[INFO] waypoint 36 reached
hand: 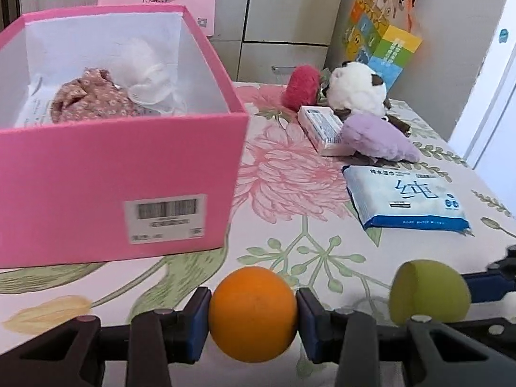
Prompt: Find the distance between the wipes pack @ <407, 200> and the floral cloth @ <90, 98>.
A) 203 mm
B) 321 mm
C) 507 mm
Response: B

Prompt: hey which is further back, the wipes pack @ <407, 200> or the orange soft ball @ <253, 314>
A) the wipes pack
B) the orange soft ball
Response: A

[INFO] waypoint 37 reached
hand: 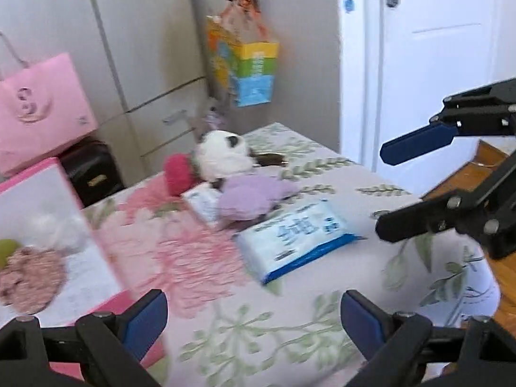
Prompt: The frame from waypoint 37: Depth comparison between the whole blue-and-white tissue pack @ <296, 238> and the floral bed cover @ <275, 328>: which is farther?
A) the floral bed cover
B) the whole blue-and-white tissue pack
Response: B

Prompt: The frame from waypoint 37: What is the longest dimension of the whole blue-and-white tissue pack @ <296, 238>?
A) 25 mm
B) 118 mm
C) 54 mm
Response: B

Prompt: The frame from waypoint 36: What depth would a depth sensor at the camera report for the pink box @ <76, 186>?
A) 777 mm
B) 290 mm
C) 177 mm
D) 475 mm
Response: C

